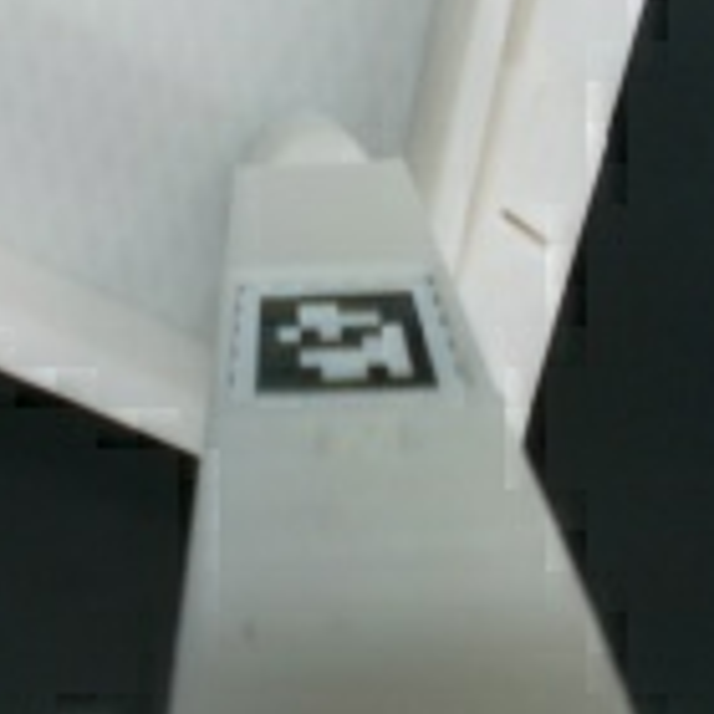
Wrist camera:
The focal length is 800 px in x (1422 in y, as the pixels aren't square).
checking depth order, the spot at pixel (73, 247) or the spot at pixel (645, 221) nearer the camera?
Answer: spot at pixel (73, 247)
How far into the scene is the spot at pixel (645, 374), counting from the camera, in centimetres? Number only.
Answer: 20.5
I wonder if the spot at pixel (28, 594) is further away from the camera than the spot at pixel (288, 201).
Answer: yes
